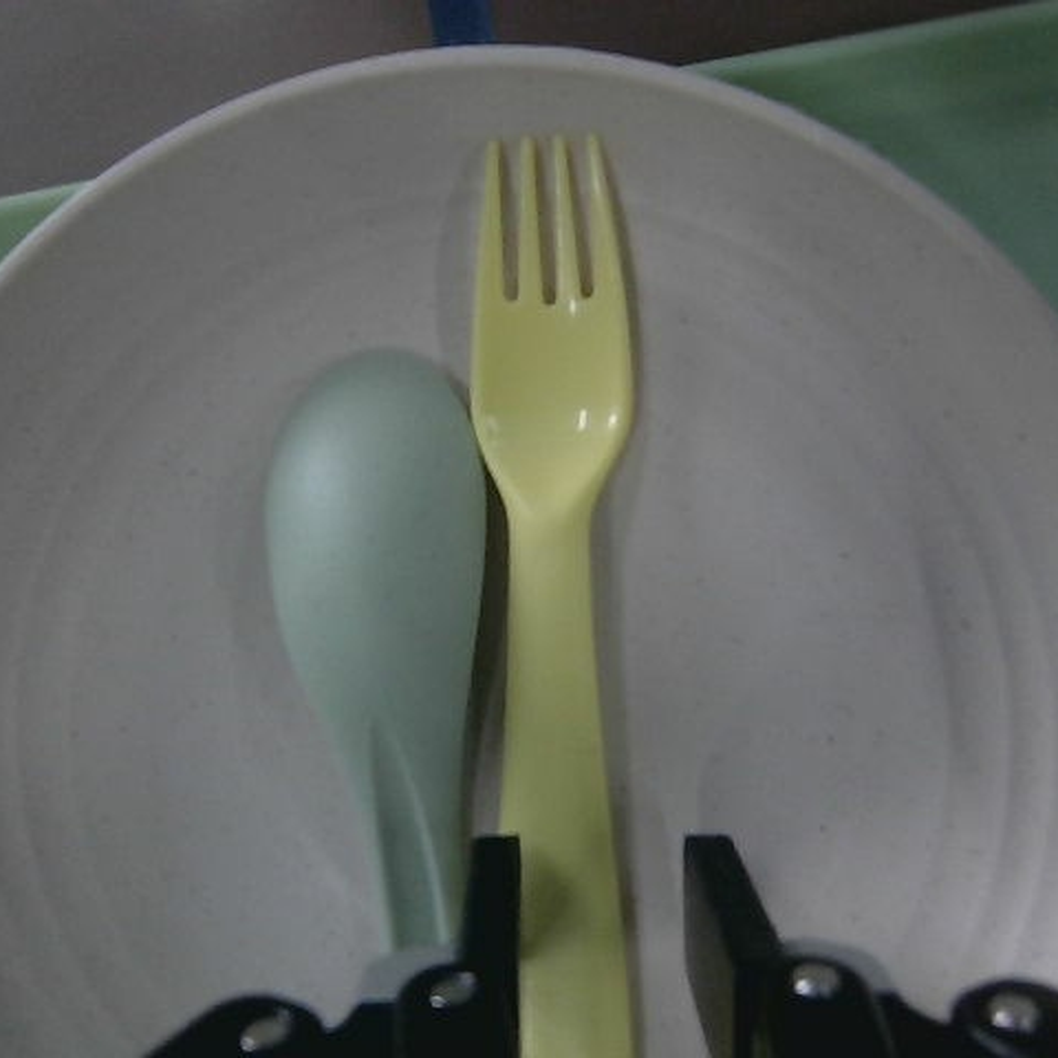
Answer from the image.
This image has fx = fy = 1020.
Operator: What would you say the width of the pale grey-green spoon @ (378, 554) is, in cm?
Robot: 3 centimetres
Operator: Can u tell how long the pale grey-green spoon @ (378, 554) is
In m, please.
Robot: 0.08 metres
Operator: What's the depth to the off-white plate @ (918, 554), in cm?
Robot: 16 centimetres
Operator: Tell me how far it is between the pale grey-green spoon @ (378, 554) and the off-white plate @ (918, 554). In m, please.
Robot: 0.08 metres
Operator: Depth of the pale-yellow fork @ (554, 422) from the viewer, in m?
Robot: 0.16 metres
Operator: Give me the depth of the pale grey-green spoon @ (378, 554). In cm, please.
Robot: 16 centimetres
